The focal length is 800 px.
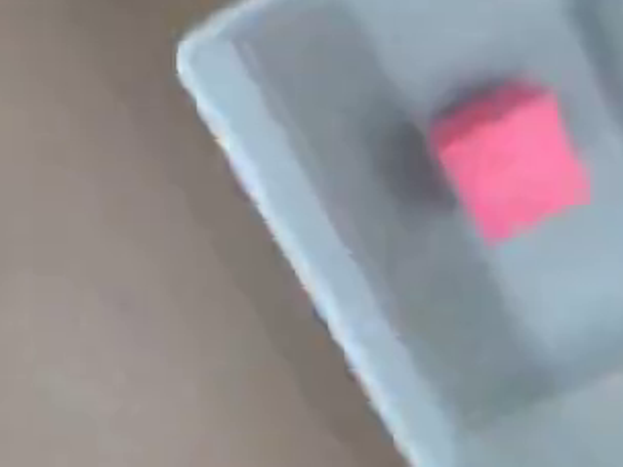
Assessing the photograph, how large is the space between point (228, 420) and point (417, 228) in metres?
0.188

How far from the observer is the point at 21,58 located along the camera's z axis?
0.474 meters

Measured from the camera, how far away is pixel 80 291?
52.3cm

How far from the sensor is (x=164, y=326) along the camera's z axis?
52.8cm

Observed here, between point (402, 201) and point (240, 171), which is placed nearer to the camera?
point (240, 171)

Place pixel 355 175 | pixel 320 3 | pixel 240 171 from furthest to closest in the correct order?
pixel 355 175 → pixel 320 3 → pixel 240 171

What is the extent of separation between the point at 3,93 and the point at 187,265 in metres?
0.159

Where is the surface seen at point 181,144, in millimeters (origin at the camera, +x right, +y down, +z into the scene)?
(-81, -55, 486)

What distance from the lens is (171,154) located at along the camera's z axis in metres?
0.488

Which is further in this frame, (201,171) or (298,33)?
(201,171)

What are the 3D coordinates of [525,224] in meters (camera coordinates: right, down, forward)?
(0.114, -0.005, 0.440)

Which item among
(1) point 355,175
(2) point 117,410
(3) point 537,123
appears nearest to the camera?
(3) point 537,123

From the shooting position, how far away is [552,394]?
0.526m

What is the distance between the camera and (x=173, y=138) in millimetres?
485

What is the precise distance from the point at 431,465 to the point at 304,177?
189 millimetres

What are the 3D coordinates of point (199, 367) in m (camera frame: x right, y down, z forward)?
(-0.077, 0.091, 0.536)

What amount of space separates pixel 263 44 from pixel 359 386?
0.231m

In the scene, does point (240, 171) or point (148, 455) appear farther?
point (148, 455)

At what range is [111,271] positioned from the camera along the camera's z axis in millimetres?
516

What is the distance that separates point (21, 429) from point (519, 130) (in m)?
0.400

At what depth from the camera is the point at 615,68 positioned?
0.457m

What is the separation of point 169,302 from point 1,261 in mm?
118

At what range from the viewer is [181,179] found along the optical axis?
0.493 metres
